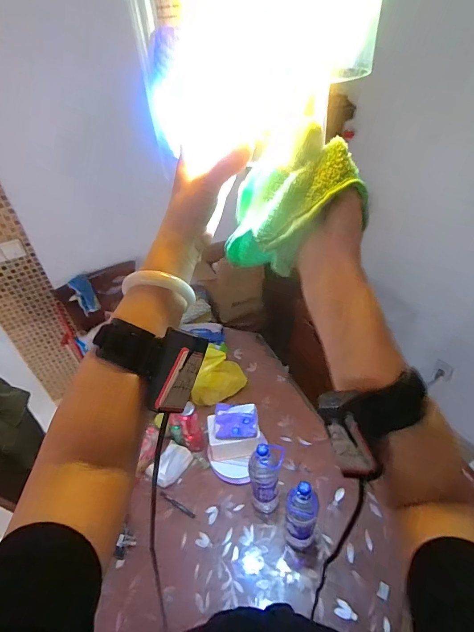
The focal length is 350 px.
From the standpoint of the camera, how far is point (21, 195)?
4.826 feet

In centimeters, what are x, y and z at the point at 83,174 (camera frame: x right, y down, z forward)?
(-67.7, -62.6, 155.0)

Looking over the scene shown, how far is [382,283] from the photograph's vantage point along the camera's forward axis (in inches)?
83.81

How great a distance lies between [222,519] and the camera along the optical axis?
3.530 ft

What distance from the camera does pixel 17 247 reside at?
61.44 inches

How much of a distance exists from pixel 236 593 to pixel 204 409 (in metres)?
0.58

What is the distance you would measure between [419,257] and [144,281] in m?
1.85

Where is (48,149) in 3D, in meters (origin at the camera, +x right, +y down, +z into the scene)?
(-0.775, -0.681, 1.444)

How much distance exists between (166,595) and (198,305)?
1.36 meters

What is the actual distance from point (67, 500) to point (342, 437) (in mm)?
204

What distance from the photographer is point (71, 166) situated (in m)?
1.51

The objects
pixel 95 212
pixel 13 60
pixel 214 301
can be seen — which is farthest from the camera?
pixel 214 301

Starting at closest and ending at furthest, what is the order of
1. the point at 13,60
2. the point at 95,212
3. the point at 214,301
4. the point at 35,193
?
the point at 13,60 < the point at 35,193 < the point at 95,212 < the point at 214,301

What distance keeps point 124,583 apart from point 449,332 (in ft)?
5.95

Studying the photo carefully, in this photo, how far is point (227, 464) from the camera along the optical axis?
1175 mm

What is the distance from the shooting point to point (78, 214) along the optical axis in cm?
162.8

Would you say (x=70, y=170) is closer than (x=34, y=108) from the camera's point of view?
No

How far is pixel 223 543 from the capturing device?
40.45 inches

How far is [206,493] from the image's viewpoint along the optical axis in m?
1.14

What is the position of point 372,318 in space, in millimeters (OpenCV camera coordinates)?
(113, 2, 292)

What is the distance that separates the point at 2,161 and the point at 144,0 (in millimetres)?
1288

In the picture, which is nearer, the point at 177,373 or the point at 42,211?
the point at 177,373

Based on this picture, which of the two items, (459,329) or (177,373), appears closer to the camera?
(177,373)
